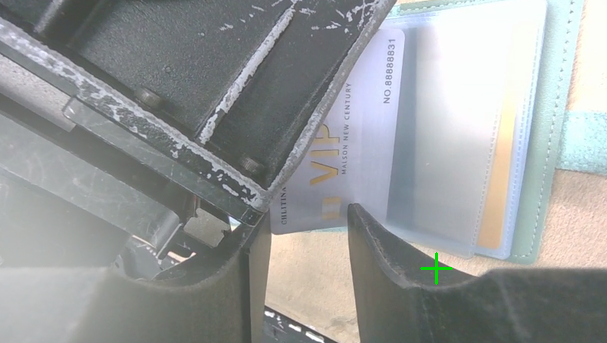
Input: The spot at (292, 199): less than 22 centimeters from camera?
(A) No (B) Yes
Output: (B) Yes
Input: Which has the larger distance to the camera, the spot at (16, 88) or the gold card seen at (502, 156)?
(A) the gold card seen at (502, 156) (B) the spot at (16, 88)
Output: (A) the gold card seen at (502, 156)
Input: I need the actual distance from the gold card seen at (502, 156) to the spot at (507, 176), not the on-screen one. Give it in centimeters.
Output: 0.8 centimeters
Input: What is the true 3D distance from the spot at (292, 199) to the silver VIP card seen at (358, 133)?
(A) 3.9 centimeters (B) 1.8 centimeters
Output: (A) 3.9 centimeters
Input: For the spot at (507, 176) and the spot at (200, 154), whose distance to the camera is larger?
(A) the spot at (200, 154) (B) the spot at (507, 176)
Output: (B) the spot at (507, 176)
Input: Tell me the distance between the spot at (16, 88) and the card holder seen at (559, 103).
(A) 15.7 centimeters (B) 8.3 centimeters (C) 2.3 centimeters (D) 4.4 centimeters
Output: (A) 15.7 centimeters
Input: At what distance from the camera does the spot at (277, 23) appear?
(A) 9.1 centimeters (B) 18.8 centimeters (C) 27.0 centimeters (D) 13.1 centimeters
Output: (A) 9.1 centimeters
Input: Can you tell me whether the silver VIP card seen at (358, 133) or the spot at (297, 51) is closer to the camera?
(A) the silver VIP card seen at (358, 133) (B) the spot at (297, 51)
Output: (B) the spot at (297, 51)
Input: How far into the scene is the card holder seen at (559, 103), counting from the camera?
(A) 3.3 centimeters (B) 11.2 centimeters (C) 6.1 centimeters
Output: (B) 11.2 centimeters
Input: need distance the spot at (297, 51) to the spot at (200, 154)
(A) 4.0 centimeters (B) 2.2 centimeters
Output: (A) 4.0 centimeters
